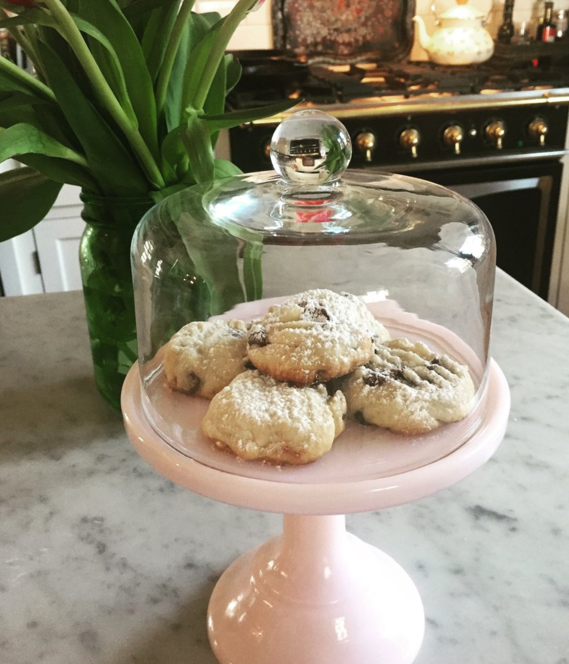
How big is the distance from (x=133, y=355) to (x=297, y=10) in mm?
1913

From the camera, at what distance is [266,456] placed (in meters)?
0.44

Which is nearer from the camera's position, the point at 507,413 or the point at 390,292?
the point at 507,413

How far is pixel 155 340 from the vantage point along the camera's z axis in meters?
0.62

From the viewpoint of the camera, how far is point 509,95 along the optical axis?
1.92m

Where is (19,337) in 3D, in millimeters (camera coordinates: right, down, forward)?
(-358, 7, 961)

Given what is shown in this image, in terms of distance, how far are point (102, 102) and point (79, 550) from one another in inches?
15.8

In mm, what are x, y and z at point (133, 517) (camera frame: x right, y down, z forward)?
(-136, 167, 640)

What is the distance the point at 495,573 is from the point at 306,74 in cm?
180

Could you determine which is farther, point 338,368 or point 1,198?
point 1,198

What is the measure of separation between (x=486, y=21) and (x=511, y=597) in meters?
2.34

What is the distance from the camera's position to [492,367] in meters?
0.56

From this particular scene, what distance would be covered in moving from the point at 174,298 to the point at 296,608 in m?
0.28

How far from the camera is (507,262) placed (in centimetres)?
219

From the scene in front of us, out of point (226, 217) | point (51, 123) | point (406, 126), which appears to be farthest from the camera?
point (406, 126)

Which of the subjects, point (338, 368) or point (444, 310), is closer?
point (338, 368)

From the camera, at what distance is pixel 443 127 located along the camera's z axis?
195 centimetres

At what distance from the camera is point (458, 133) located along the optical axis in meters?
1.94

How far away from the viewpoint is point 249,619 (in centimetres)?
52

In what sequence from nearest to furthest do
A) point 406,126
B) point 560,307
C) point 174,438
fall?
1. point 174,438
2. point 406,126
3. point 560,307

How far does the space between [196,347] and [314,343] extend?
100mm

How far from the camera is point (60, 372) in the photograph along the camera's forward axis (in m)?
0.87

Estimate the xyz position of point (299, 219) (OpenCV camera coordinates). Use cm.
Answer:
(1, -8, 54)
